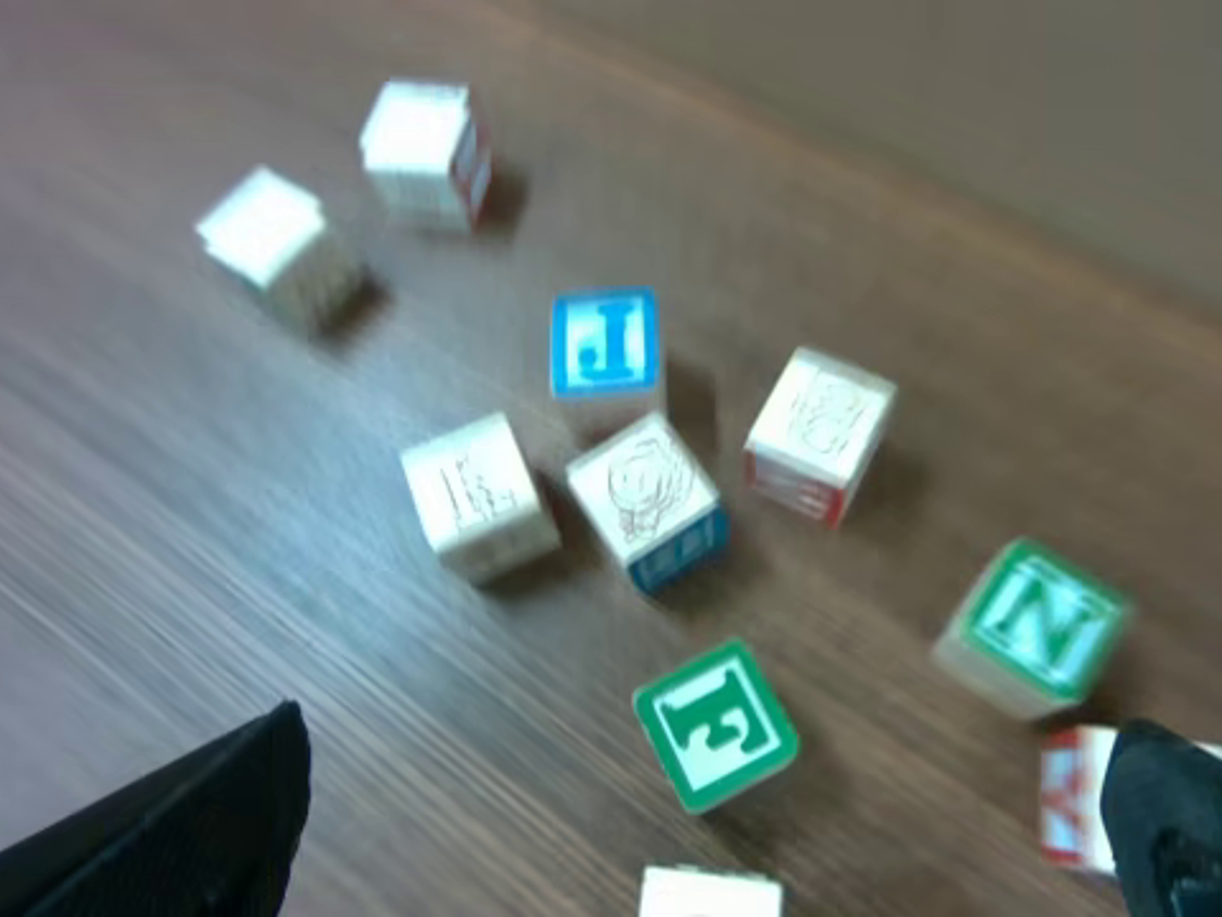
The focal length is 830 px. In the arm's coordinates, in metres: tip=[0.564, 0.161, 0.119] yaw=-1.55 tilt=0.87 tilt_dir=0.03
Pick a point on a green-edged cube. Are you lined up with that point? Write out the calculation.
Green-edged cube: pixel (719, 727)
Going straight down, the gripper lands at: (714, 803)
Error right in the picture ≈ 0.001 m
Error up in the picture ≈ 0.017 m
Picture right, in the arm's axes = (cos(yaw), sin(yaw)) = (cos(-1.55), sin(-1.55)) = (0.021, -1.000)
Picture up, in the arm's axes = (-sin(yaw), cos(yaw)) = (1.000, 0.021)
Move = error right × picture right + error up × picture up = 0.001 × (0.021, -1.000) + 0.017 × (1.000, 0.021) = (0.017, -0.001) m
Goal = tip + move = (0.564, 0.161) + (0.017, -0.001) = (0.581, 0.160) m
Distance to move = √(0.017² + (-0.001)²) = 0.017 m
Lined up (within 0.02 m)? 0.017 < 0.02, so yes
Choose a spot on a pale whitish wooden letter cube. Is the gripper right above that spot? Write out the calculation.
Pale whitish wooden letter cube: pixel (487, 523)
Going straight down, the gripper lands at: (714, 803)
Error right in the picture ≈ -0.059 m
Error up in the picture ≈ 0.068 m
Picture right, in the arm's axes = (cos(yaw), sin(yaw)) = (cos(-1.55), sin(-1.55)) = (0.021, -1.000)
Picture up, in the arm's axes = (-sin(yaw), cos(yaw)) = (1.000, 0.021)
Move = error right × picture right + error up × picture up = -0.059 × (0.021, -1.000) + 0.068 × (1.000, 0.021) = (0.067, 0.060) m
Goal = tip + move = (0.564, 0.161) + (0.067, 0.060) = (0.631, 0.221) m
Distance to move = √(0.067² + 0.060²) = 0.090 m
Lined up (within 0.02 m)? 0.090 ≥ 0.02, so no
